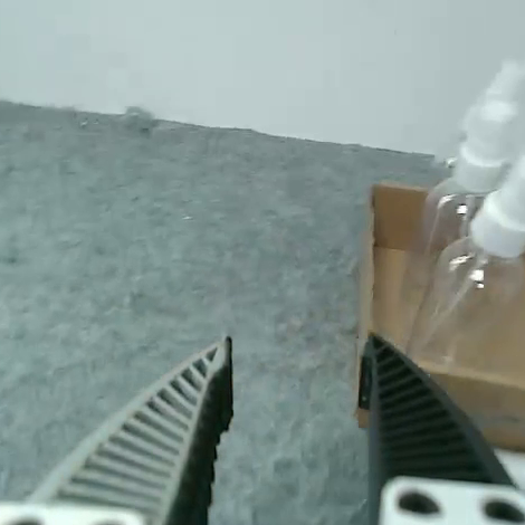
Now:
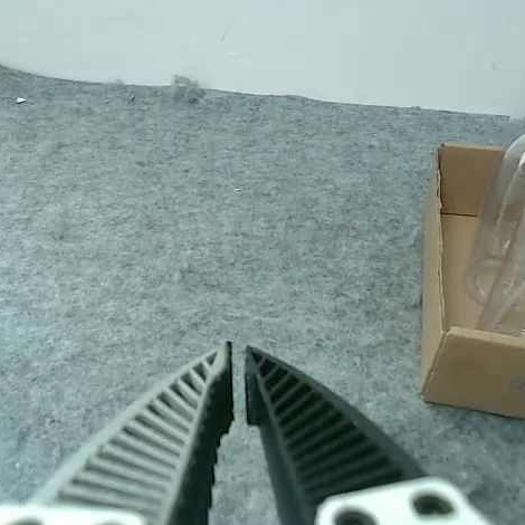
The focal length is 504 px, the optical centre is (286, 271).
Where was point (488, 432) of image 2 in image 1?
hidden
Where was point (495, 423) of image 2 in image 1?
hidden
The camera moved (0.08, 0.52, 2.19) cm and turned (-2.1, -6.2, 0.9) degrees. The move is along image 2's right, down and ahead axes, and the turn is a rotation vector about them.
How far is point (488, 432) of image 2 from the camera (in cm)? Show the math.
Same point in image 1: hidden, so can't triangulate
Depth ≈ 22.1 cm
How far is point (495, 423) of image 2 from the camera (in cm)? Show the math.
Same point in image 1: hidden, so can't triangulate
Depth ≈ 22.3 cm
